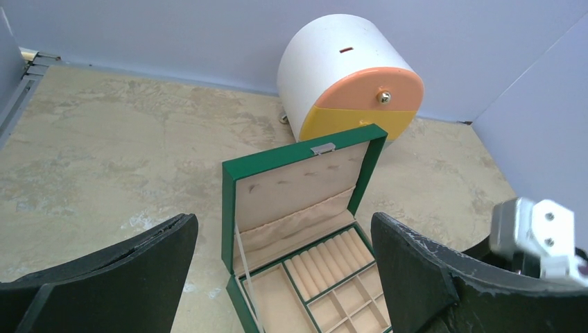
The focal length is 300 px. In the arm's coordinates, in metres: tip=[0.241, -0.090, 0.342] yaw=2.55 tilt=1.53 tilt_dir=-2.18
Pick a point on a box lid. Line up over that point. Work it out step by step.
Box lid: pixel (280, 180)
Spot straight below the gripper: below the picture
Gap right in the picture ≈ 0.032 m
Gap up in the picture ≈ 0.144 m
Picture right, in the arm's axes = (cos(yaw), sin(yaw)) = (cos(2.55), sin(2.55)) = (-0.830, 0.558)
Picture up, in the arm's axes = (-sin(yaw), cos(yaw)) = (-0.558, -0.830)
Move = gap right * picture right + gap up * picture up = 0.032 * (-0.830, 0.558) + 0.144 * (-0.558, -0.830) = (-0.107, -0.102) m
Target = tip + move = (0.241, -0.090) + (-0.107, -0.102) = (0.134, -0.192) m
Length of the move = sqrt((-0.107)^2 + (-0.102)^2) = 0.148 m
Already lined up (within 0.02 m)? 0.148 >= 0.02, so no
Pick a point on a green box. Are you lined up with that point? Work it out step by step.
Green box: pixel (305, 287)
Spot straight below the gripper: below the picture
Gap right in the picture ≈ 0.103 m
Gap up in the picture ≈ 0.063 m
Picture right, in the arm's axes = (cos(yaw), sin(yaw)) = (cos(2.55), sin(2.55)) = (-0.830, 0.558)
Picture up, in the arm's axes = (-sin(yaw), cos(yaw)) = (-0.558, -0.830)
Move = gap right * picture right + gap up * picture up = 0.103 * (-0.830, 0.558) + 0.063 * (-0.558, -0.830) = (-0.121, 0.005) m
Target = tip + move = (0.241, -0.090) + (-0.121, 0.005) = (0.120, -0.085) m
Length of the move = sqrt((-0.121)^2 + 0.005^2) = 0.121 m
Lined up (within 0.02 m)? 0.121 >= 0.02, so no
